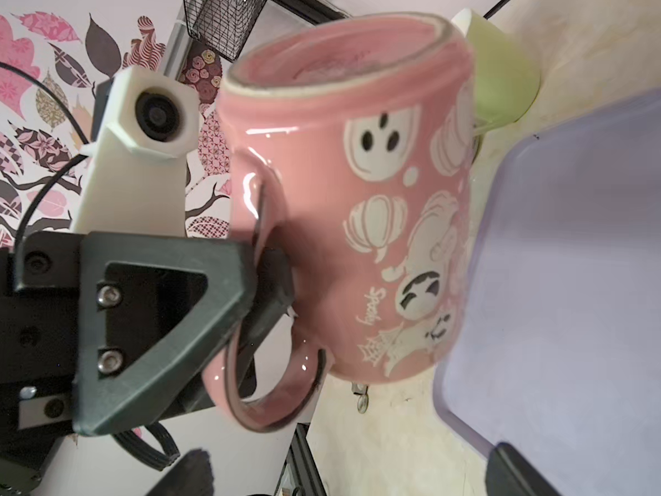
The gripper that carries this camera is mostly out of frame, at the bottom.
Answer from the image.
whats the distance to the pink mug seen at (x=346, y=105) from the gripper fingers
(Unit: millimetres) No need to be exact. 84 mm
